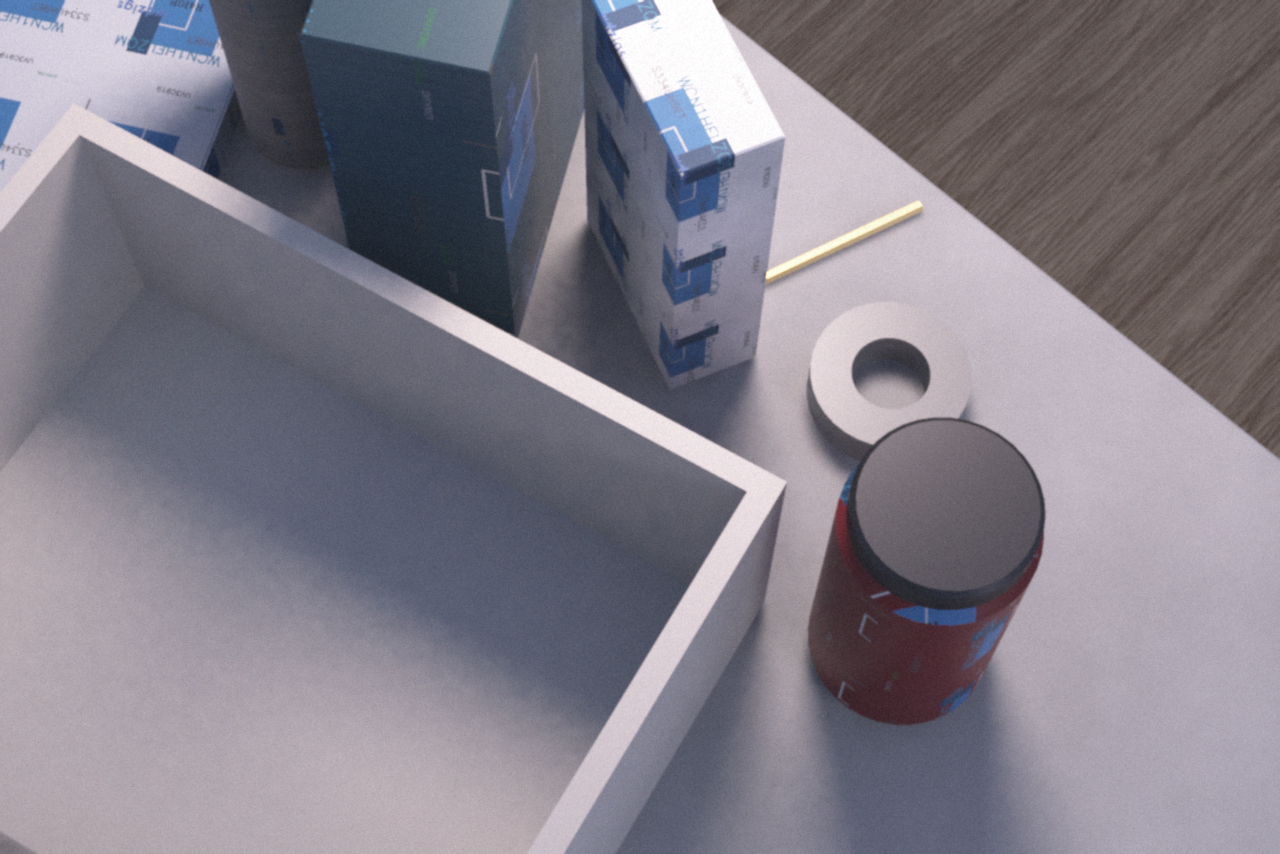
Q: Estimate the camera's range to the jar at pixel (924, 569). Measure in meters. Answer in JSON.
A: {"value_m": 0.686}
Q: Estimate the camera's range to the box at pixel (680, 178). Measure in meters. Answer in JSON.
A: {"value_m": 0.716}
Q: Estimate the camera's range to the spot at (1061, 132). Measure in meters. Answer in JSON.
A: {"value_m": 2.009}
Q: Estimate the camera's range to the spot at (293, 112). Measure in meters. Answer in JSON.
A: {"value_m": 0.865}
Q: Estimate the camera's range to the spot at (49, 427). Measure in meters. Answer in JSON.
A: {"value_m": 0.855}
Q: Estimate the camera's range to the spot at (218, 683). Measure in meters. Answer in JSON.
A: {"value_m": 0.811}
Q: How far into the scene is the spot at (573, 411), counting from the camera? Measure in meters. Answer in JSON.
A: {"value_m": 0.743}
Q: what is distance of the spot at (919, 413) to the camera
Measure in meters. Answer in JSON.
A: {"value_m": 0.844}
